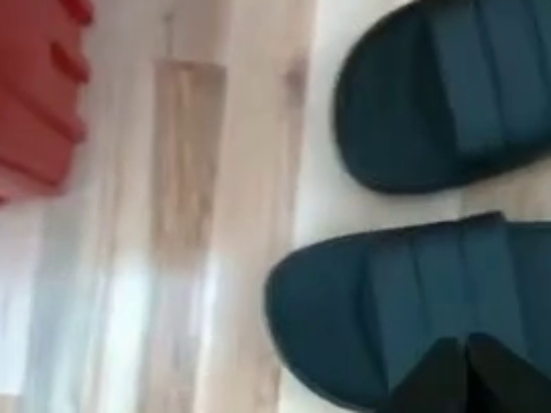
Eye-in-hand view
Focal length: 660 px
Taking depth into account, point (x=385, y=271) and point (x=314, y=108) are 11 centimeters apart.
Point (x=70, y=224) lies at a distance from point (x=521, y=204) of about 24 centimeters.
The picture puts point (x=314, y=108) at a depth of 37 centimeters.
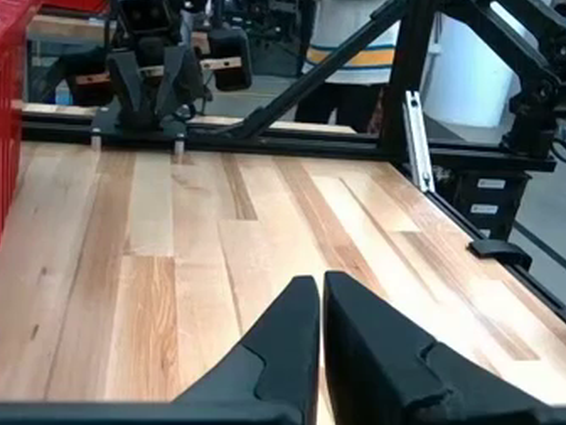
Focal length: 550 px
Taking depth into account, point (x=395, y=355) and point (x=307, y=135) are 78 centimeters apart.
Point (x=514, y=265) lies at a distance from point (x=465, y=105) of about 438 centimeters.
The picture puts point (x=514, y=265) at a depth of 57 centimeters.
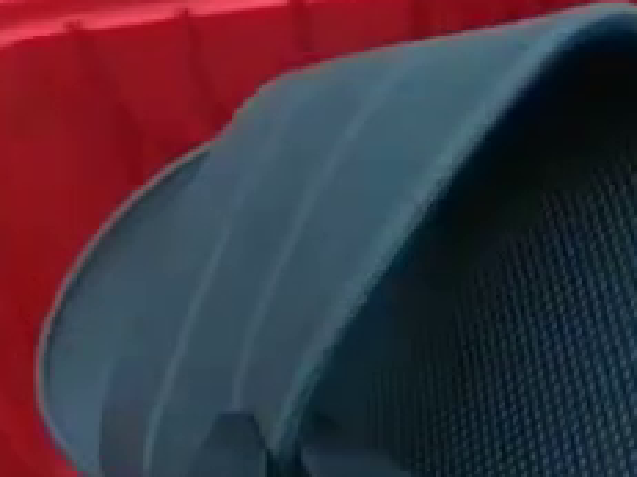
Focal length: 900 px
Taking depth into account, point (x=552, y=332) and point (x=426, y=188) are 4 centimeters apart.
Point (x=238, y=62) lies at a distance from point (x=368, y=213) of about 16 centimeters.
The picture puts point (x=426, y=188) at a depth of 11 centimeters.
